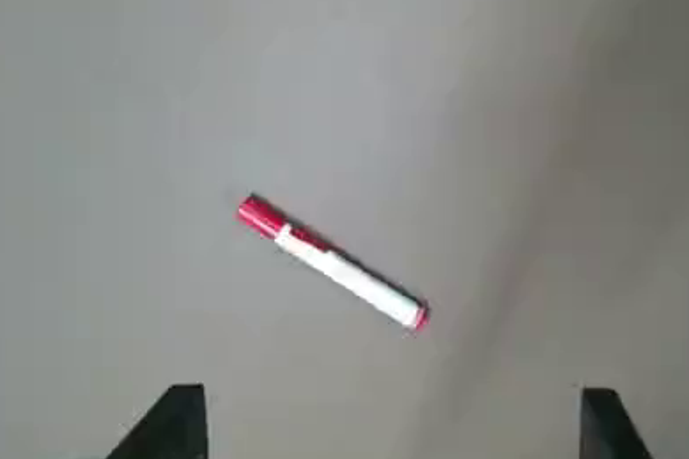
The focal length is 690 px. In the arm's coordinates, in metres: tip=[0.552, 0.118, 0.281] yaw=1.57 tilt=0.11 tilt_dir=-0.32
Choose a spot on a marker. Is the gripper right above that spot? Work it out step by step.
Marker: at (259, 213)
Spot straight below the gripper: (442, 158)
Gap right in the picture ≈ -0.116 m
Gap up in the picture ≈ -0.034 m
Picture right, in the arm's axes = (cos(yaw), sin(yaw)) = (cos(1.57), sin(1.57)) = (0.001, 1.000)
Picture up, in the arm's axes = (-sin(yaw), cos(yaw)) = (-1.000, 0.001)
Move = gap right × picture right + gap up × picture up = -0.116 × (0.001, 1.000) + (-0.034) × (-1.000, 0.001) = (0.034, -0.116) m
Goal = tip + move = (0.552, 0.118) + (0.034, -0.116) = (0.586, 0.002) m
Distance to move = √(0.034² + (-0.116)²) = 0.121 m
Lined up (within 0.02 m)? 0.121 ≥ 0.02, so no
